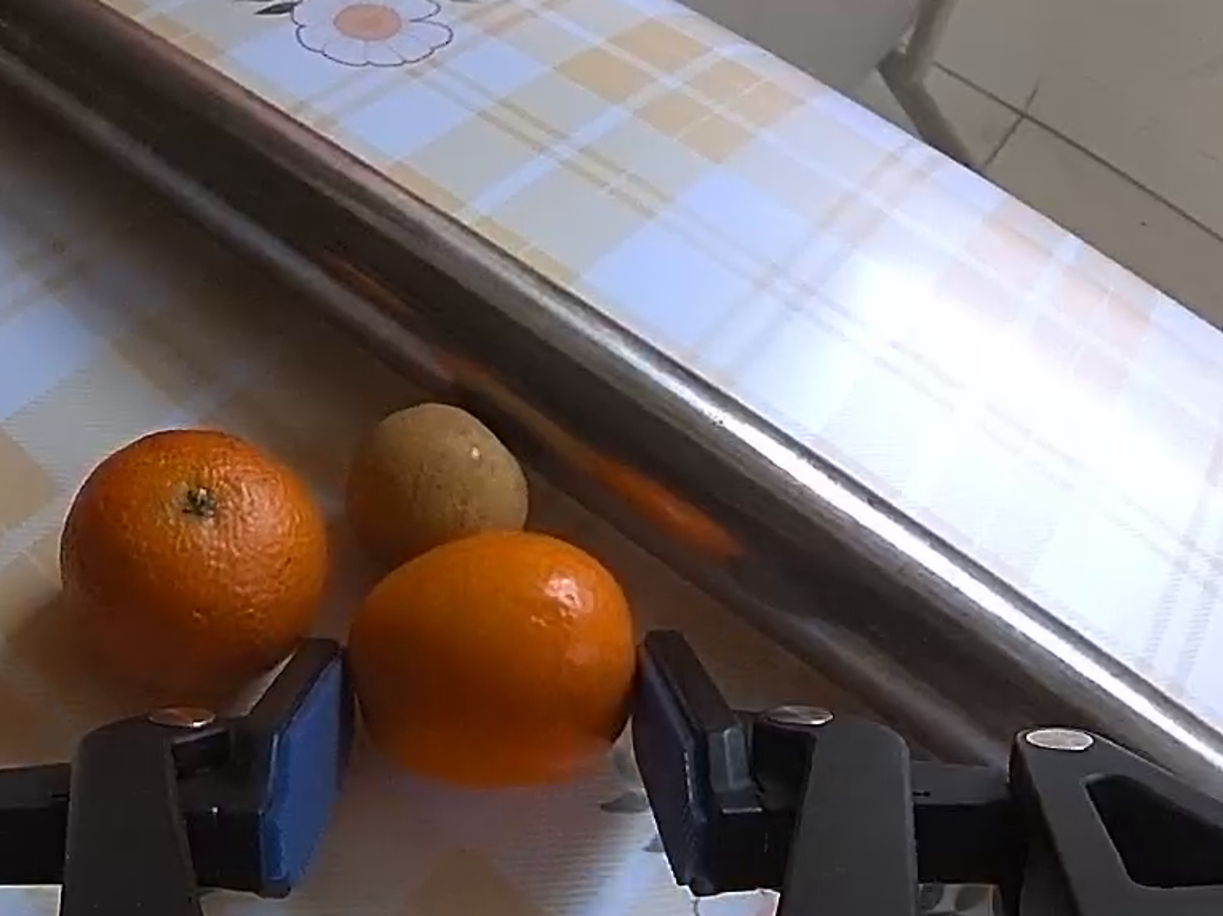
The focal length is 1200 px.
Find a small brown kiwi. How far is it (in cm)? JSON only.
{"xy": [435, 475], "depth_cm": 17.1}
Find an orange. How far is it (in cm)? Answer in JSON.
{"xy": [497, 648], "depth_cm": 13.3}
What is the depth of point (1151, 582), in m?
0.203
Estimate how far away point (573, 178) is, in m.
0.257
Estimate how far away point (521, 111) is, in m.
0.271
